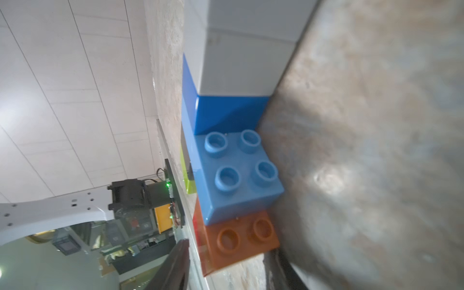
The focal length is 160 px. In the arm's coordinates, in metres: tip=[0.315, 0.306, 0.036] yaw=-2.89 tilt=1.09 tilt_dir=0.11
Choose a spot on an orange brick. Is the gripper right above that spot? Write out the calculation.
Orange brick: pixel (241, 238)
Spot straight below the gripper: (257, 231)
Gap right in the picture: about 0.016 m (measured parallel to the ground, though from here the point appears left of the landing spot)
Gap up in the picture: about 0.020 m (measured parallel to the ground, though from here the point appears below the landing spot)
Picture right, in the arm's axes = (cos(yaw), sin(yaw)) = (cos(-2.89), sin(-2.89)) = (-0.969, -0.249)
Picture up, in the arm's axes = (-sin(yaw), cos(yaw)) = (0.249, -0.969)
Move = gap right * picture right + gap up * picture up = 0.016 * (-0.969, -0.249) + 0.020 * (0.249, -0.969) = (-0.011, -0.023) m
Target = tip + move = (0.315, 0.306) + (-0.011, -0.023) = (0.304, 0.283) m
Distance to move = sqrt((-0.011)^2 + (-0.023)^2) = 0.025 m
Lined up (within 0.02 m)? 0.025 >= 0.02, so no
